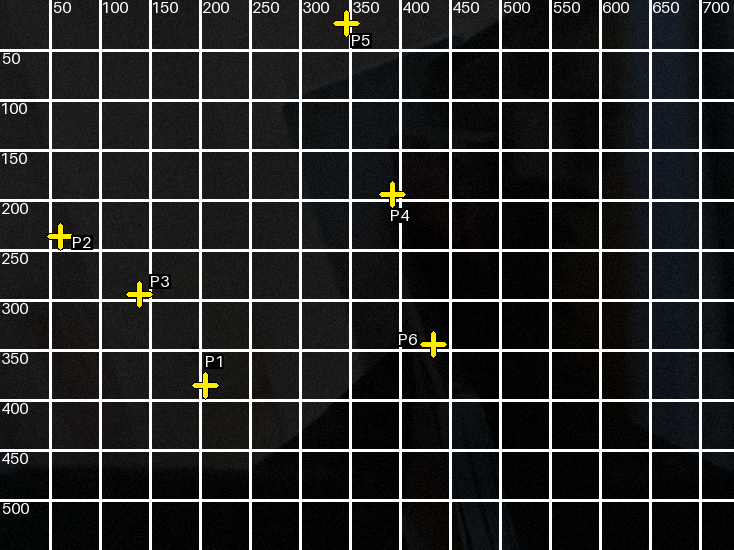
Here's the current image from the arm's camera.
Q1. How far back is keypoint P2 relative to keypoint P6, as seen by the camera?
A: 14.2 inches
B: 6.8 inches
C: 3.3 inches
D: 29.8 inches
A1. B: 6.8 inches

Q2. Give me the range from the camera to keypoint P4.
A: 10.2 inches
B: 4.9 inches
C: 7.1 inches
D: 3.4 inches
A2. A: 10.2 inches

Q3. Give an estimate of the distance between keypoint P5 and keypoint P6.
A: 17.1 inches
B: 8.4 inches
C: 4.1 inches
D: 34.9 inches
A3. B: 8.4 inches

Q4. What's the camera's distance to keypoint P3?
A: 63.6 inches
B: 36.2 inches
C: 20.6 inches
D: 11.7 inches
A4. D: 11.7 inches

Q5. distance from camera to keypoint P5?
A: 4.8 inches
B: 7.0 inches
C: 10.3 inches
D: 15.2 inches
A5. C: 10.3 inches

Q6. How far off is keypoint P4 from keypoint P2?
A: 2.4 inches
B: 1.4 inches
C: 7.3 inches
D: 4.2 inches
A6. C: 7.3 inches

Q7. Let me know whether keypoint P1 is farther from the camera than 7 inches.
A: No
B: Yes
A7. B: Yes

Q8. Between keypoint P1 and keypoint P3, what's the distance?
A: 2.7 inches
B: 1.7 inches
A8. A: 2.7 inches

